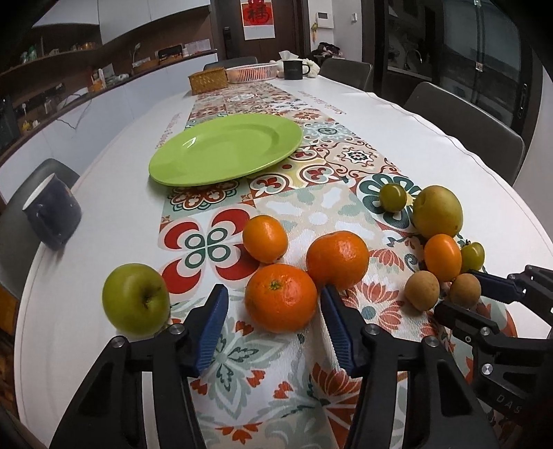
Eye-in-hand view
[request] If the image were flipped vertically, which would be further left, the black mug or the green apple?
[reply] The green apple.
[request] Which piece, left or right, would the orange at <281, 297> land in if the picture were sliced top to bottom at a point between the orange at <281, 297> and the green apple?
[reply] Right.
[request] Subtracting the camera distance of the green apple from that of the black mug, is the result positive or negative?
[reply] Positive.
